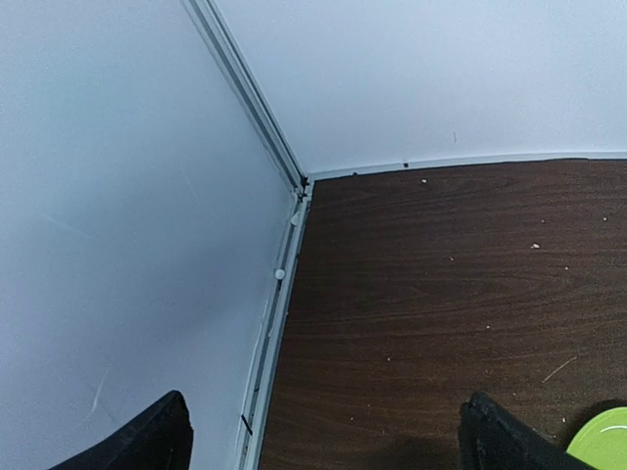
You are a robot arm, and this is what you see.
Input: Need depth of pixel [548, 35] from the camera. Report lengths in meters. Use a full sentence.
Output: Measured from the camera, pixel [548, 35] is 0.326 meters away.
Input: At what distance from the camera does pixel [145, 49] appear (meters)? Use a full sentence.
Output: Pixel [145, 49] lies at roughly 0.296 meters from the camera.
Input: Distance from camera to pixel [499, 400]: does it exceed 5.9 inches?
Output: yes
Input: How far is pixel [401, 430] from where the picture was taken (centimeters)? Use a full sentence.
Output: Pixel [401, 430] appears at a camera distance of 33.0 centimeters.
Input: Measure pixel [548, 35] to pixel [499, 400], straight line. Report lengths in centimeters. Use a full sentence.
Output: The segment joining pixel [548, 35] and pixel [499, 400] has a length of 48.8 centimeters.
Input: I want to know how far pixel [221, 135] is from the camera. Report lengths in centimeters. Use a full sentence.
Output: Relative to the camera, pixel [221, 135] sits at a depth of 44.2 centimeters.
